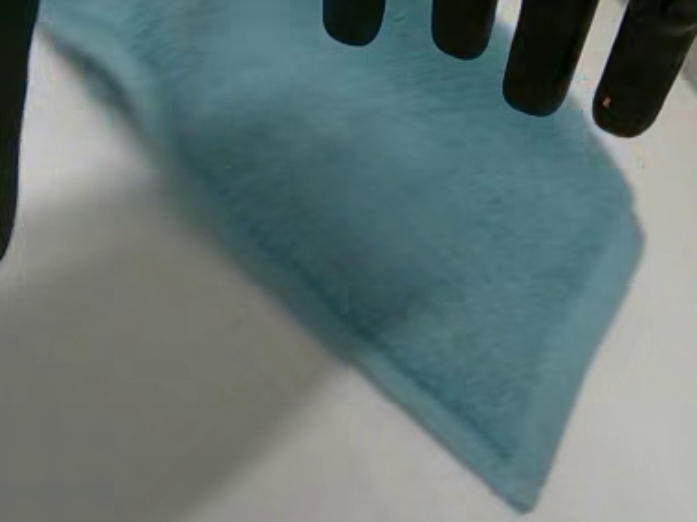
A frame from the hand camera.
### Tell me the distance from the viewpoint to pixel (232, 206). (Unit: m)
about 0.215 metres

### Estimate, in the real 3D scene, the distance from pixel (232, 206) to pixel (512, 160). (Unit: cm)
about 13.1 centimetres

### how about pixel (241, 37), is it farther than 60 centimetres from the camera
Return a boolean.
false

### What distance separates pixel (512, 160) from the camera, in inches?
about 11.6 inches

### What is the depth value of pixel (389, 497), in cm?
about 20.0 centimetres

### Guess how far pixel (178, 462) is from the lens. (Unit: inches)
about 6.7 inches

